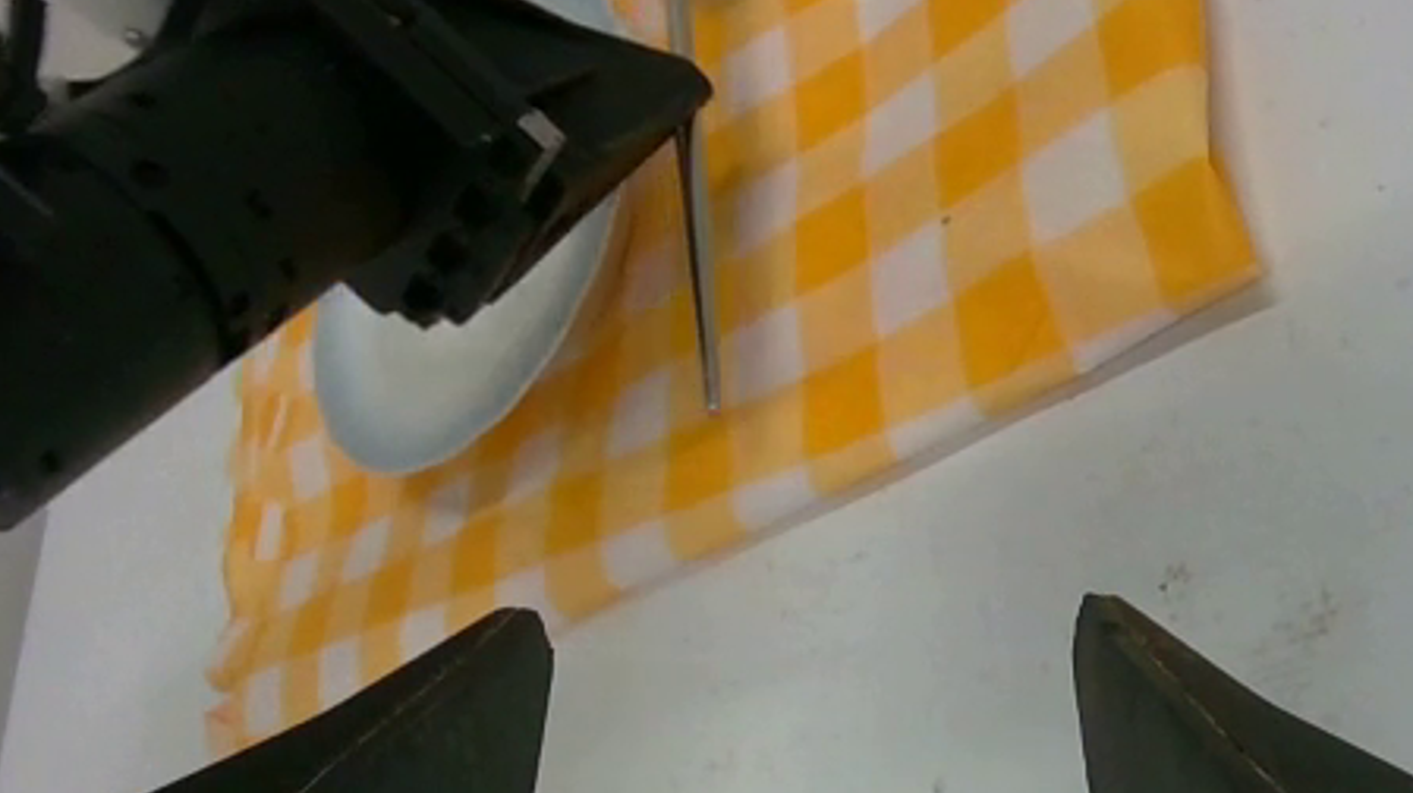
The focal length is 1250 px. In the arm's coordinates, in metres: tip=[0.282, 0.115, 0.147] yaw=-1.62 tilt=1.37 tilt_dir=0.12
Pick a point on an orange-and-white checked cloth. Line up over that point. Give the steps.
Orange-and-white checked cloth: at (967, 193)
Going straight down, the gripper lands at: (1260, 773)
Offset right in the image ≈ -0.043 m
Offset up in the image ≈ 0.143 m
Image right, in the arm's axes = (cos(yaw), sin(yaw)) = (cos(-1.62), sin(-1.62)) = (-0.049, -0.999)
Image up, in the arm's axes = (-sin(yaw), cos(yaw)) = (0.999, -0.049)
Move = offset right × image right + offset up × image up = -0.043 × (-0.049, -0.999) + 0.143 × (0.999, -0.049) = (0.145, 0.036) m
New position = tip + move = (0.282, 0.115) + (0.145, 0.036) = (0.427, 0.151) m
Length of the move = √(0.145² + 0.036²) = 0.149 m
Already lined up (within 0.02 m)? 0.149 ≥ 0.02, so no
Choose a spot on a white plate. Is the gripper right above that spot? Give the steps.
White plate: at (410, 394)
Going straight down, the gripper lands at: (1260, 773)
Offset right in the image ≈ -0.266 m
Offset up in the image ≈ 0.160 m
Image right, in the arm's axes = (cos(yaw), sin(yaw)) = (cos(-1.62), sin(-1.62)) = (-0.049, -0.999)
Image up, in the arm's axes = (-sin(yaw), cos(yaw)) = (0.999, -0.049)
Move = offset right × image right + offset up × image up = -0.266 × (-0.049, -0.999) + 0.160 × (0.999, -0.049) = (0.173, 0.258) m
New position = tip + move = (0.282, 0.115) + (0.173, 0.258) = (0.455, 0.373) m
Length of the move = √(0.173² + 0.258²) = 0.311 m
Lined up (within 0.02 m)? 0.311 ≥ 0.02, so no
